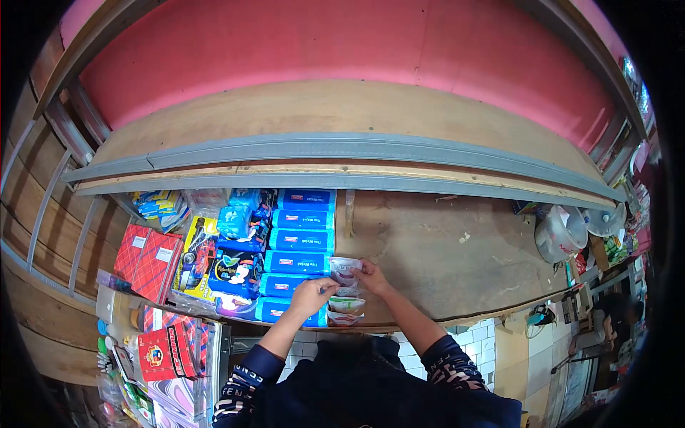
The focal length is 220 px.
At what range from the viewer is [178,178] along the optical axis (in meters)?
0.313

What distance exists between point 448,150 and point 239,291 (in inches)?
20.79

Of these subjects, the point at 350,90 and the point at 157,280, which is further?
the point at 157,280

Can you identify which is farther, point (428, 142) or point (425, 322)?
point (425, 322)

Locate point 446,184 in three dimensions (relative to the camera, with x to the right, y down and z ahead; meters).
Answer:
(0.177, -0.046, 0.308)

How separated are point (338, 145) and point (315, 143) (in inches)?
1.06

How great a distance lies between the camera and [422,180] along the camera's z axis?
0.306 meters

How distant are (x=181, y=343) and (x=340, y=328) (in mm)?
477

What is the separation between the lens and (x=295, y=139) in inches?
10.00

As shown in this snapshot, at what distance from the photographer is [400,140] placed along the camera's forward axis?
0.817 feet

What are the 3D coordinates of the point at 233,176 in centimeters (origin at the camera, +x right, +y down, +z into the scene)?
(-15.5, -5.6, 30.9)

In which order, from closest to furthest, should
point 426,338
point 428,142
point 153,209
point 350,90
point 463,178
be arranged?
point 428,142 < point 463,178 < point 426,338 < point 350,90 < point 153,209

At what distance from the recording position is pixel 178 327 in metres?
0.467

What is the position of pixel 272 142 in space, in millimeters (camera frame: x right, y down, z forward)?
(-76, -88, 254)

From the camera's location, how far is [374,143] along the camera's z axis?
253 millimetres

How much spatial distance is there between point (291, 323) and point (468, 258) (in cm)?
64.2

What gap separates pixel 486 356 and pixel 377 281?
1467mm

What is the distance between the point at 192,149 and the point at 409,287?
0.680 m

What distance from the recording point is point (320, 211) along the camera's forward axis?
0.672m

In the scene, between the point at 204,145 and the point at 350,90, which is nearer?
the point at 204,145

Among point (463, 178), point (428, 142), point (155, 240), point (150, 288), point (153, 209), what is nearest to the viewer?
point (428, 142)

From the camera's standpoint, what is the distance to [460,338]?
45.28 inches

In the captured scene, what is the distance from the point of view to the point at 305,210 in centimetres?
67.8
